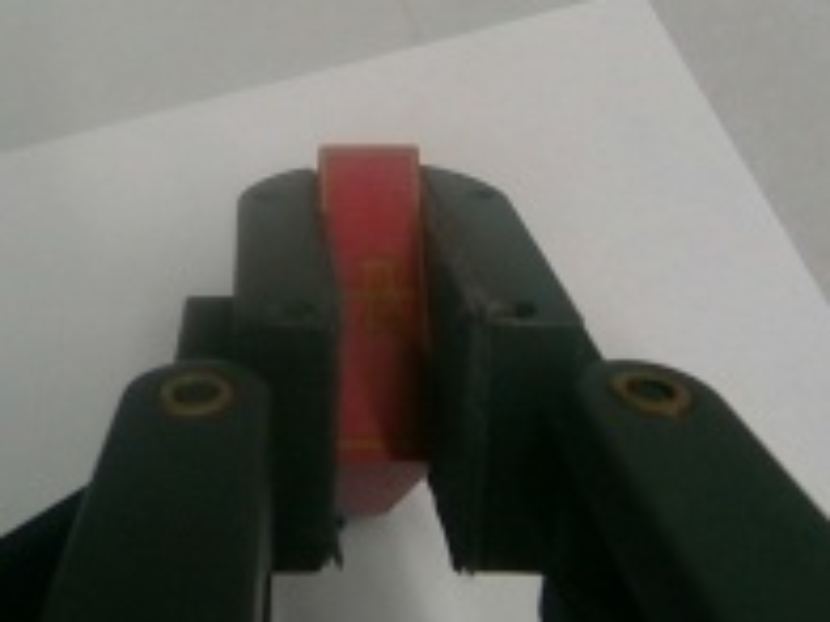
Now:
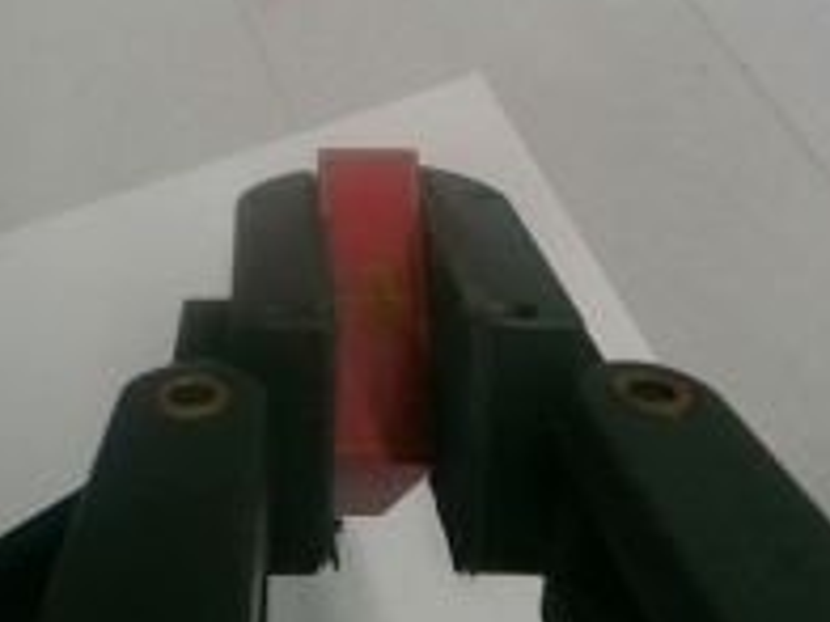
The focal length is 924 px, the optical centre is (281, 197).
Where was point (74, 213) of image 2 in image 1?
[148, 119]
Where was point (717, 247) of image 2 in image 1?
out of view
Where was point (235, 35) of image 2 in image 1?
out of view
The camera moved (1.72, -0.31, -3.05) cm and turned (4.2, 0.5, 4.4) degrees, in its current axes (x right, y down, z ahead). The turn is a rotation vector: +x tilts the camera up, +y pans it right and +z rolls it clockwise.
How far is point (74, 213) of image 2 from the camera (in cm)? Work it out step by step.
In image 1: (148, 119)
Lens distortion: small
Corrected for the turn = (148, 119) rotated by (-4.2, -0.5, -4.4) degrees = (137, 198)
Shift in x = 137 - 74 = 63 px
Pixels from centre = 137 - 281 = -144 px
Depth = (focal length × move right - pixels from centre × move ahead) / shift = (924 × 1.72 - (-144) × (-3.05)) / 63 = (1589.28 - 439.2) / 63 = 1150.08 / 63 = 18.3 cm
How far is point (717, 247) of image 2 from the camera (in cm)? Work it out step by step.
In image 1: out of view, so can't triangulate
Depth ≈ 17.1 cm
